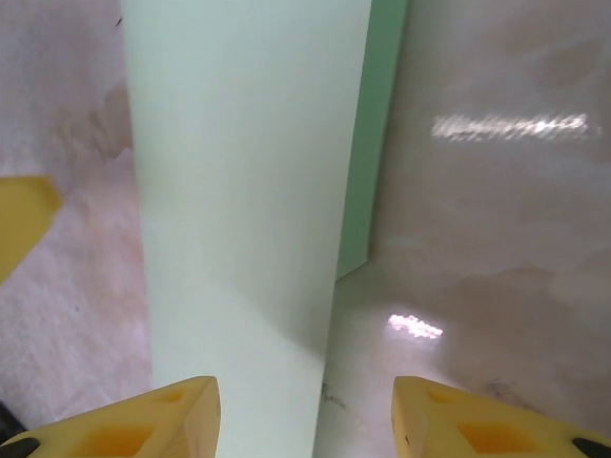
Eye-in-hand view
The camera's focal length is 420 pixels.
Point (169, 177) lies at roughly 14.5 cm from the camera.
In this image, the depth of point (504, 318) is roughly 8.5 cm.
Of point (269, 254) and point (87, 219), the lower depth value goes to point (269, 254).
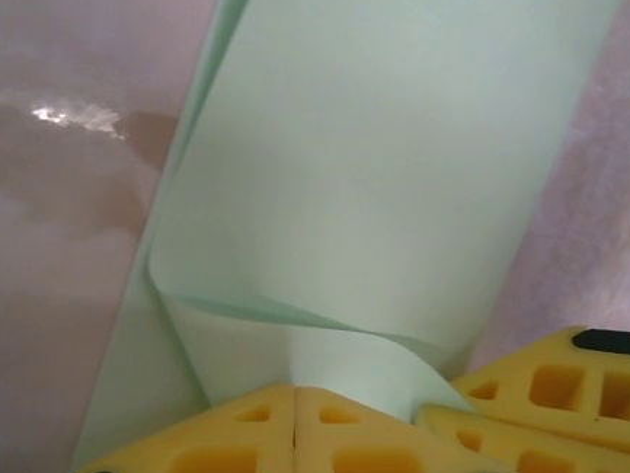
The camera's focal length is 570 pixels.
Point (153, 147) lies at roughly 7.2 cm from the camera.
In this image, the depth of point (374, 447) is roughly 7.3 cm.
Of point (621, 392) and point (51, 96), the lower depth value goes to point (51, 96).
